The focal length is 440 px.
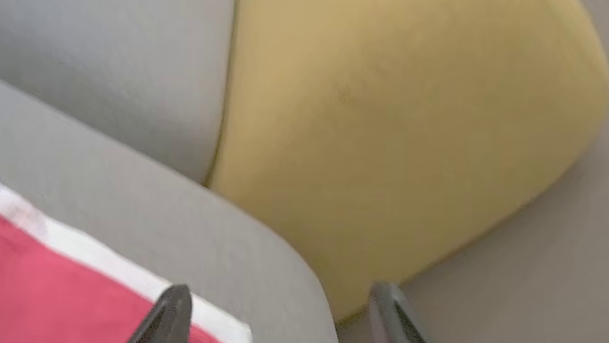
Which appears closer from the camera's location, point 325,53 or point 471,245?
point 325,53

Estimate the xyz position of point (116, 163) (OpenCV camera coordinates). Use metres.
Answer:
(-0.157, -0.008, 0.366)

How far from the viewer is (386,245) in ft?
1.823

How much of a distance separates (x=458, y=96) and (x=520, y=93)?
0.205 feet

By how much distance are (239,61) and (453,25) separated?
36.3 cm

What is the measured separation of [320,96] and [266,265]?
0.587 ft

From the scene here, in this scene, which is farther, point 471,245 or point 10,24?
point 471,245

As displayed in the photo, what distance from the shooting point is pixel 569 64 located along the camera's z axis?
0.472m

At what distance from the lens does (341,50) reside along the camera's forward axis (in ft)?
1.534

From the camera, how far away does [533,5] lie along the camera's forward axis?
1.457 feet

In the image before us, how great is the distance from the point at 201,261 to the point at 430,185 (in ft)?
0.904

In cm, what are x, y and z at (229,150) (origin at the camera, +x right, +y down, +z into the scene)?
(-9.3, -2.5, 55.8)

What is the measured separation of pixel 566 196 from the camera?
533 millimetres

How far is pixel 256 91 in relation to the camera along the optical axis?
1.889 ft

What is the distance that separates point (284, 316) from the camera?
38.6 cm

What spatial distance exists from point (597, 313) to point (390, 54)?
0.334 m

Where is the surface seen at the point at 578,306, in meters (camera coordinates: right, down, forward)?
(0.290, 0.142, 0.462)

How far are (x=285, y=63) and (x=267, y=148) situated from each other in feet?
0.360

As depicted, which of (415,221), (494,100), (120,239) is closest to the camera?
(120,239)

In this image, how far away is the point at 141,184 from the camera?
1.211 feet

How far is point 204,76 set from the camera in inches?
25.04

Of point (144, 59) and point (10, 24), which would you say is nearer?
point (10, 24)

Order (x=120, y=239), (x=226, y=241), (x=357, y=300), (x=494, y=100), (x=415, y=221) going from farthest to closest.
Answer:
(x=357, y=300) > (x=415, y=221) > (x=494, y=100) > (x=226, y=241) > (x=120, y=239)
